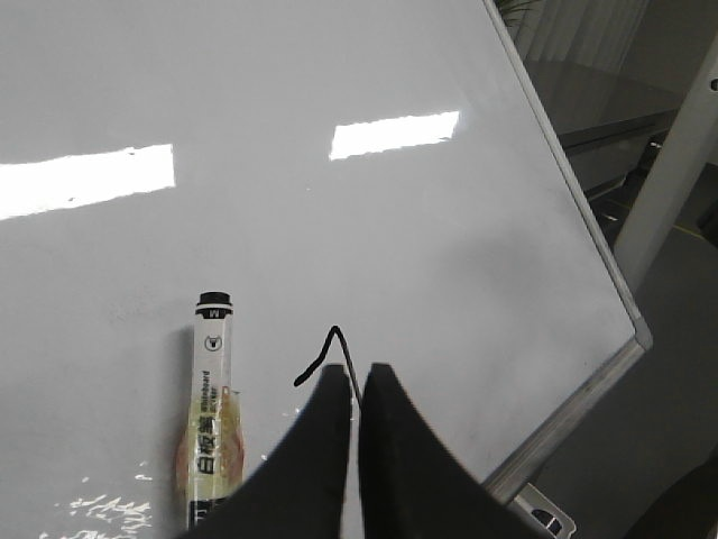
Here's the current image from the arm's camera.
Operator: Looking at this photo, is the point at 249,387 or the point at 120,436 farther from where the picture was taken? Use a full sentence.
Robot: Of the point at 249,387 and the point at 120,436, the one with the larger depth is the point at 249,387.
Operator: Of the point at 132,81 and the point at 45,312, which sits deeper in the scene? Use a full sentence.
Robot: Ranking the point at 132,81 and the point at 45,312 by depth, the farther comes out as the point at 132,81.
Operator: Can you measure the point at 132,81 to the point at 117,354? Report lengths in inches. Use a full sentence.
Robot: Between the point at 132,81 and the point at 117,354, the distance is 5.5 inches.
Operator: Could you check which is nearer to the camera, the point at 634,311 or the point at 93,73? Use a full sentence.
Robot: Between the point at 634,311 and the point at 93,73, the one more in the foreground is the point at 93,73.
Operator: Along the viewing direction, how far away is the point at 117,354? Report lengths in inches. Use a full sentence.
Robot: The z-distance from the camera to the point at 117,354 is 9.9 inches.
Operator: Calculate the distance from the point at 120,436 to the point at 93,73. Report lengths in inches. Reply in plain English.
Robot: Straight-line distance, the point at 120,436 to the point at 93,73: 6.9 inches.
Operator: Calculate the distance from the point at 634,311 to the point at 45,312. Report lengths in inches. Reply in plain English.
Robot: Straight-line distance, the point at 634,311 to the point at 45,312: 19.6 inches.
